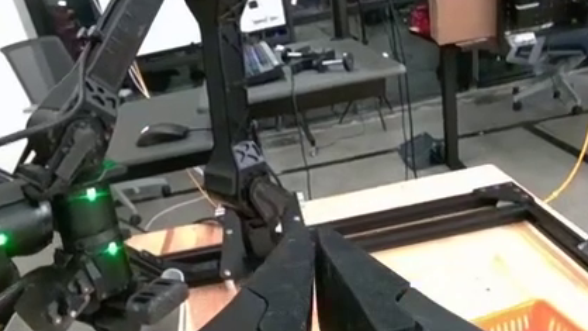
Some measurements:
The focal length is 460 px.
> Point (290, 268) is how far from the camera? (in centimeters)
Its depth is about 8.1 cm.
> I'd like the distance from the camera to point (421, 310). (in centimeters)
That's 6.7 cm.
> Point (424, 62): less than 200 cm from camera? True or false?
False
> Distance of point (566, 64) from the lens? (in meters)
3.229 m.
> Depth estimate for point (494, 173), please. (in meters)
Looks like 0.763 m.
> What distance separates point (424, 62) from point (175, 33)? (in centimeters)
They're about 184.4 cm apart.
